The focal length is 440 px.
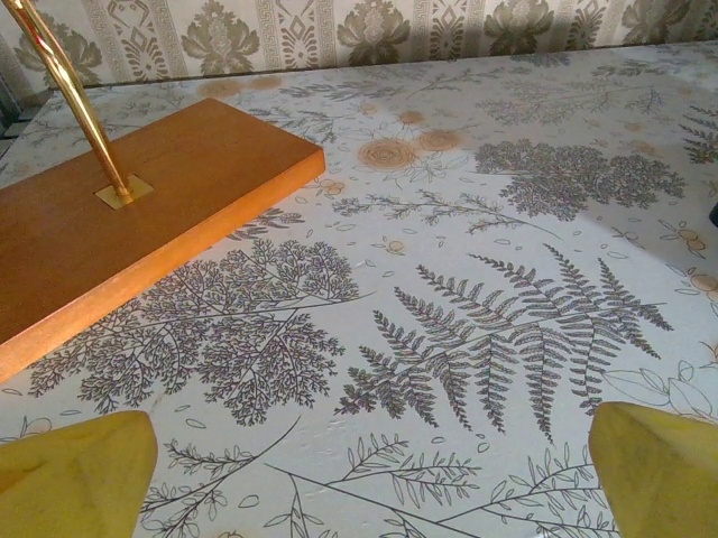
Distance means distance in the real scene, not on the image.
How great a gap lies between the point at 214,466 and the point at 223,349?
53 mm

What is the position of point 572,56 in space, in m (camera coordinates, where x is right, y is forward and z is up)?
(0.203, 0.419, 0.207)

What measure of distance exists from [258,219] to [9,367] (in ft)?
0.450

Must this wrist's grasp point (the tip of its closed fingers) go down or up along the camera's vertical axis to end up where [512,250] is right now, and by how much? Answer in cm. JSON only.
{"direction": "up", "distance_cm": 4.5}

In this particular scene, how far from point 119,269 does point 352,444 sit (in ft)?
0.458

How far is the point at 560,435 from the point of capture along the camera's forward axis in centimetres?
16.7

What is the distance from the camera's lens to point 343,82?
388mm

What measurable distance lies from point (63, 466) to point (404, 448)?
12.1 cm

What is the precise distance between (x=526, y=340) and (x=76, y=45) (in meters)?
0.444

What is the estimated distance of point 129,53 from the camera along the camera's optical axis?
395mm

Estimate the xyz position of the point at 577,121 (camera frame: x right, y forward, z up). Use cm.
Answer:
(16.5, 33.3, 11.4)

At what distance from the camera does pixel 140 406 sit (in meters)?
0.181

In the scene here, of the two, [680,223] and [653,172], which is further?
[653,172]

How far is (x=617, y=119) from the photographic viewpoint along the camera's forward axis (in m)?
0.335

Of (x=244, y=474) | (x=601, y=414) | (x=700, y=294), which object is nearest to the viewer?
(x=601, y=414)

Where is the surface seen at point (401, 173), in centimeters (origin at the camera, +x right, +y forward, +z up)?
(2.5, 29.0, 6.4)

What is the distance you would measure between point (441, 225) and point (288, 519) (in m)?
0.168

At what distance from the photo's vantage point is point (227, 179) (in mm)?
259

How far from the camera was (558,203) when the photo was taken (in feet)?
0.867

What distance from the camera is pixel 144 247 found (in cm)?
22.1

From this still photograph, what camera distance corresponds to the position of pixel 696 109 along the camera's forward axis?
1.121 feet

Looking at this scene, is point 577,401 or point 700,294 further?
point 700,294

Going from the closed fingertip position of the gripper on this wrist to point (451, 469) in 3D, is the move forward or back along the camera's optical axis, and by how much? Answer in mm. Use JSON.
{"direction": "forward", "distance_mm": 66}

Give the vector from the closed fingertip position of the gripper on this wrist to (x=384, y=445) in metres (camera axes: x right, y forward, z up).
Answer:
(0.006, 0.072, -0.033)

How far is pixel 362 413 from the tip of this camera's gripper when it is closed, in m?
0.085

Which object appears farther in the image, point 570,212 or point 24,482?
point 570,212

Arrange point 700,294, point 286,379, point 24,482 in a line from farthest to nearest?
point 700,294 → point 286,379 → point 24,482
